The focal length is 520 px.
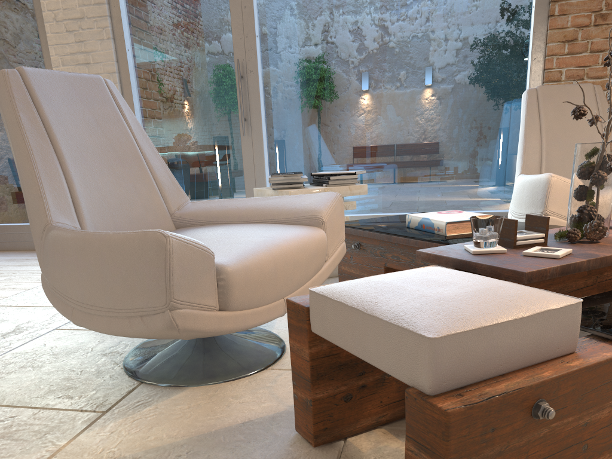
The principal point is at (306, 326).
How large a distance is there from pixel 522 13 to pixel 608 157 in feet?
7.93

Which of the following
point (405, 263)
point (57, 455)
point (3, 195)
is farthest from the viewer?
point (3, 195)

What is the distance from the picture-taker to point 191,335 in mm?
1334

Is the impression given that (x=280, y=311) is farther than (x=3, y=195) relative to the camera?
No

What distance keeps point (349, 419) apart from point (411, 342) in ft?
1.62

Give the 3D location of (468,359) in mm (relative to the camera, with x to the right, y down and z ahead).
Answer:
(259, 52, 828)

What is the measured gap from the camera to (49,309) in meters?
2.62

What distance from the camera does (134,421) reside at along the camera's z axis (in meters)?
1.43

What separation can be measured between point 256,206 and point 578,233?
3.72 ft

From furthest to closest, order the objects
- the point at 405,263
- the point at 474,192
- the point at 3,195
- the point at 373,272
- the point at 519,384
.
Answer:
1. the point at 3,195
2. the point at 474,192
3. the point at 373,272
4. the point at 405,263
5. the point at 519,384

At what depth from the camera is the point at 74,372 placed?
1799mm

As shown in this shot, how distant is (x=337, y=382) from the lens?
1.22m

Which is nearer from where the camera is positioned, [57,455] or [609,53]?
[57,455]

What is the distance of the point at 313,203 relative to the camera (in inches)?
75.8

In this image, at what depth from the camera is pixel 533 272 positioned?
4.04 feet

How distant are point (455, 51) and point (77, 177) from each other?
9.16ft

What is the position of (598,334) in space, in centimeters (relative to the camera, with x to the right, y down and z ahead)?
(57, 2, 102)

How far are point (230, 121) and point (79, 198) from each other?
97.0 inches

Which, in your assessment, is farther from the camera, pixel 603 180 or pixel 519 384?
pixel 603 180

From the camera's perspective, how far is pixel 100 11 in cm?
378

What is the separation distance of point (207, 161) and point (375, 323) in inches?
138

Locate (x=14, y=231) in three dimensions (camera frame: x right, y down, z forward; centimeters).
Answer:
(-255, -83, 456)

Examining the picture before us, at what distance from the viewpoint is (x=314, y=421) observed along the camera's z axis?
1222 mm
